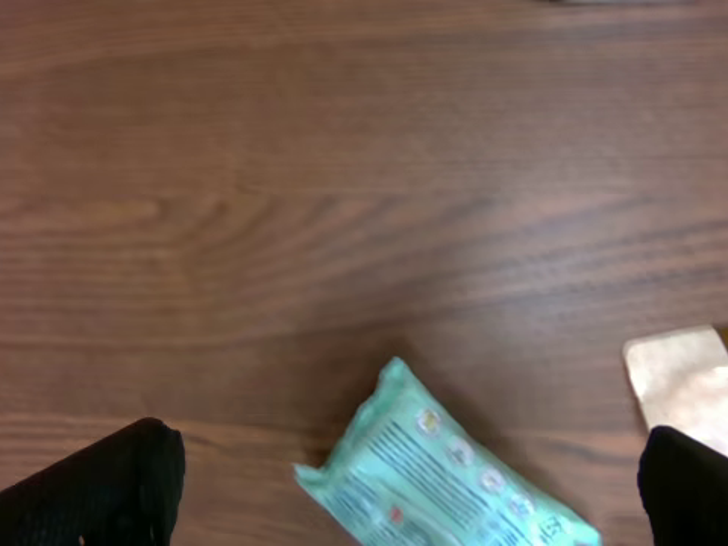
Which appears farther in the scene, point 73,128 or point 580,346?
point 73,128

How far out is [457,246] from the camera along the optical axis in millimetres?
255

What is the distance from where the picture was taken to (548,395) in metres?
0.241

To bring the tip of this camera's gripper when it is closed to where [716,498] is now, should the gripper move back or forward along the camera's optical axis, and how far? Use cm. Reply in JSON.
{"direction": "back", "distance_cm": 2.6}

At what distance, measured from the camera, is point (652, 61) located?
0.796ft

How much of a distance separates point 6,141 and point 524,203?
0.306 metres

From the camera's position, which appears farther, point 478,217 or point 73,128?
point 73,128

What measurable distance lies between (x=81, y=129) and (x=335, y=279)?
0.587 ft

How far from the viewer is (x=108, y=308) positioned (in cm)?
29.1

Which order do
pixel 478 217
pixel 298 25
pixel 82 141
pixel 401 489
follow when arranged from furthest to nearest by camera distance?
1. pixel 82 141
2. pixel 298 25
3. pixel 478 217
4. pixel 401 489

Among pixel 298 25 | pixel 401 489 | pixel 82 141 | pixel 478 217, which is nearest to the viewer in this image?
pixel 401 489

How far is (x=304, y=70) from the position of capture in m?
0.279

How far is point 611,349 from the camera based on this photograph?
23.7 cm

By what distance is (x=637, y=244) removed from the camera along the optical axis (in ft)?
0.780

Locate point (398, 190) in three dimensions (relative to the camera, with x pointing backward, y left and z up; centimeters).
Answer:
(-26.4, -1.9, 4.4)

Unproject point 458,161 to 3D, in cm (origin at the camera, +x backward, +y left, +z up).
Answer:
(-25.8, -5.1, 5.9)

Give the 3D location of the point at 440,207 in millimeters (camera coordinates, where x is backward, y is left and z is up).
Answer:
(-259, -41, 35)

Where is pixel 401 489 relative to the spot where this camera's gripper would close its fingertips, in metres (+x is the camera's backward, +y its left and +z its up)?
(-0.129, -0.010, -0.065)

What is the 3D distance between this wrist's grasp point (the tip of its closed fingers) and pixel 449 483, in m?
0.144

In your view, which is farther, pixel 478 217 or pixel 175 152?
pixel 175 152

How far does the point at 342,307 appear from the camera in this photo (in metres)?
0.265

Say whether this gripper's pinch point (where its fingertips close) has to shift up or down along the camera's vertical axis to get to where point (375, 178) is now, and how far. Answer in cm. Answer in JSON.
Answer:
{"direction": "up", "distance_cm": 8.5}

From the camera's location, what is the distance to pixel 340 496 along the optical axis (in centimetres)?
22.8

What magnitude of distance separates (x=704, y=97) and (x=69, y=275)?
36.0cm

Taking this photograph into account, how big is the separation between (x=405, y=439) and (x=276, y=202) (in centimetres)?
14.2

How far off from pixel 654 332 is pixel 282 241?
0.198 meters

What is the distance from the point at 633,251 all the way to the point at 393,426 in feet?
0.484
